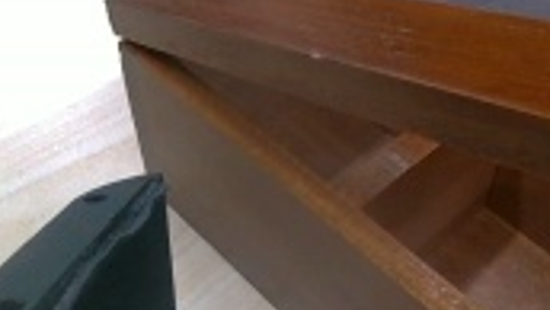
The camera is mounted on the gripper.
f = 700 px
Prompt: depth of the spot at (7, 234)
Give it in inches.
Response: 8

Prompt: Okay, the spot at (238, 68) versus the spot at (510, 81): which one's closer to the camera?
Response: spot at (510, 81)

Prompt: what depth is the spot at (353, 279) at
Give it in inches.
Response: 5

